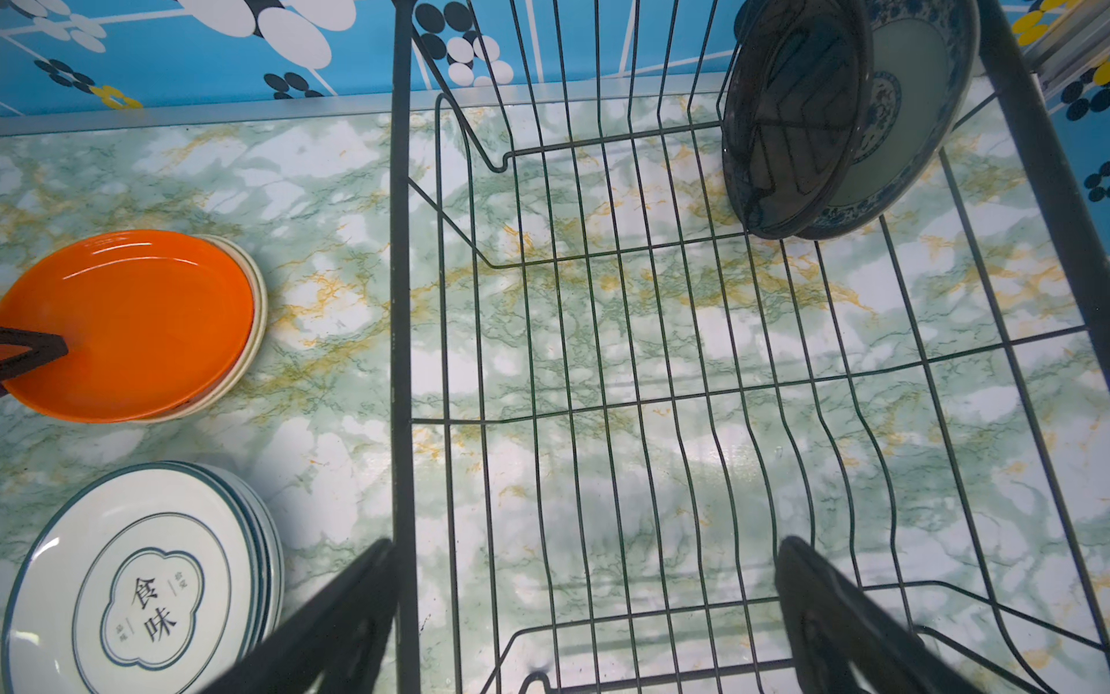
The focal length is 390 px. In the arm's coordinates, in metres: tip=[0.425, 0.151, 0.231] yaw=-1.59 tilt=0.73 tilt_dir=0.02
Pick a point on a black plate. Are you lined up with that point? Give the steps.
Black plate: pixel (793, 114)
Going straight down, the gripper lands at: (587, 487)
Error right in the image ≈ 0.145 m
Error up in the image ≈ 0.240 m
Image right, in the arm's axes = (cos(yaw), sin(yaw)) = (cos(-1.59), sin(-1.59)) = (-0.019, -1.000)
Image up, in the arm's axes = (-sin(yaw), cos(yaw)) = (1.000, -0.019)
Move = error right · image right + error up · image up = 0.145 · (-0.019, -1.000) + 0.240 · (1.000, -0.019) = (0.237, -0.150) m
New position = tip + move = (0.425, 0.151) + (0.237, -0.150) = (0.662, 0.001) m
Length of the move = √(0.237² + (-0.150)²) = 0.280 m
Lined up (within 0.02 m)? 0.280 ≥ 0.02, so no
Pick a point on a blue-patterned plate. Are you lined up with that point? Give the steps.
Blue-patterned plate: pixel (911, 120)
Going straight down, the gripper lands at: (587, 487)
Error right in the image ≈ 0.196 m
Error up in the image ≈ 0.205 m
Image right, in the arm's axes = (cos(yaw), sin(yaw)) = (cos(-1.59), sin(-1.59)) = (-0.019, -1.000)
Image up, in the arm's axes = (-sin(yaw), cos(yaw)) = (1.000, -0.019)
Move = error right · image right + error up · image up = 0.196 · (-0.019, -1.000) + 0.205 · (1.000, -0.019) = (0.201, -0.200) m
New position = tip + move = (0.425, 0.151) + (0.201, -0.200) = (0.626, -0.049) m
Length of the move = √(0.201² + (-0.200)²) = 0.284 m
Lined up (within 0.02 m)? 0.284 ≥ 0.02, so no
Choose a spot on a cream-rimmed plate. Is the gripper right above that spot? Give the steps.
Cream-rimmed plate: pixel (258, 313)
Going straight down, the gripper lands at: (587, 487)
Error right in the image ≈ -0.280 m
Error up in the image ≈ 0.130 m
Image right, in the arm's axes = (cos(yaw), sin(yaw)) = (cos(-1.59), sin(-1.59)) = (-0.019, -1.000)
Image up, in the arm's axes = (-sin(yaw), cos(yaw)) = (1.000, -0.019)
Move = error right · image right + error up · image up = -0.280 · (-0.019, -1.000) + 0.130 · (1.000, -0.019) = (0.135, 0.278) m
New position = tip + move = (0.425, 0.151) + (0.135, 0.278) = (0.560, 0.429) m
Length of the move = √(0.135² + 0.278²) = 0.309 m
Lined up (within 0.02 m)? 0.309 ≥ 0.02, so no
